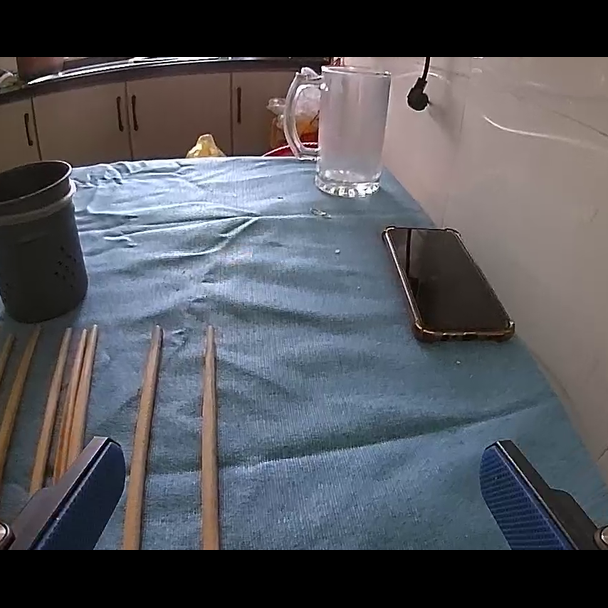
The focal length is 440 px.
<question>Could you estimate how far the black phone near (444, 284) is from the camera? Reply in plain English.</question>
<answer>Its depth is about 345 millimetres.</answer>
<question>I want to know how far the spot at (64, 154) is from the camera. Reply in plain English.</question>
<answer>The depth is 1381 millimetres.</answer>
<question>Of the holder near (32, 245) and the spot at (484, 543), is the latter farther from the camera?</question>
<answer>no</answer>
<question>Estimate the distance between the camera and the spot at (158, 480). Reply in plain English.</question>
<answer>Maybe 198 millimetres.</answer>
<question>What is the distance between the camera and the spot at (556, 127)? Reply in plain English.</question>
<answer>It's roughly 383 millimetres from the lens.</answer>
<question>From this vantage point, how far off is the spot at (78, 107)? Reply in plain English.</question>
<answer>Looks like 1289 millimetres.</answer>
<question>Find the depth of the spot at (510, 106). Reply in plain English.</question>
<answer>Depth: 457 millimetres.</answer>
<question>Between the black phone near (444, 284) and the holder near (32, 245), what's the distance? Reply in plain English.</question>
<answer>Estimated: 314 millimetres.</answer>
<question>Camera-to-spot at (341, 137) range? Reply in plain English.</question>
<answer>Depth: 479 millimetres.</answer>
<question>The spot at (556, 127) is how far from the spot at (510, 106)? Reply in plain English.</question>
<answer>It's about 92 millimetres.</answer>
